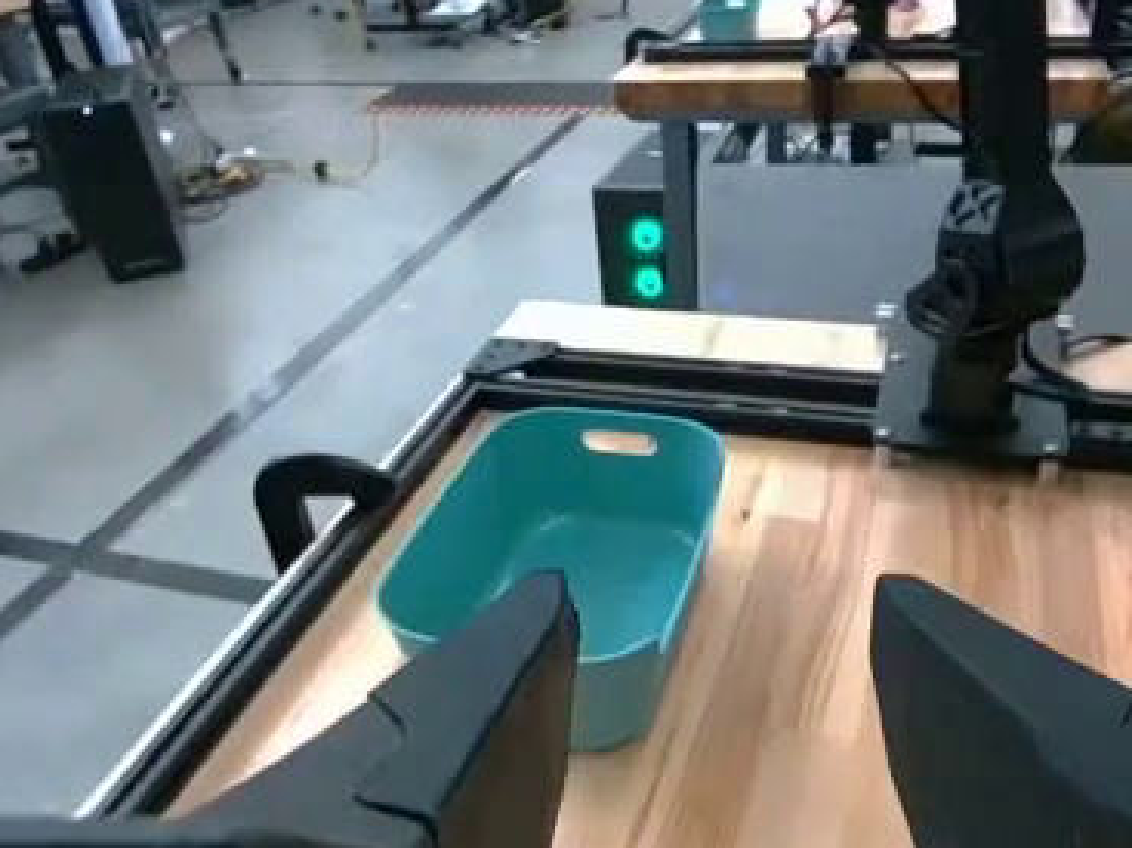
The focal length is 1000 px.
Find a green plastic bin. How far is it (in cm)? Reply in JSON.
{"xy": [581, 494], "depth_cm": 64.3}
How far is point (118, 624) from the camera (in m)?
1.949
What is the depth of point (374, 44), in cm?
606.4
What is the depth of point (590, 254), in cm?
335.4
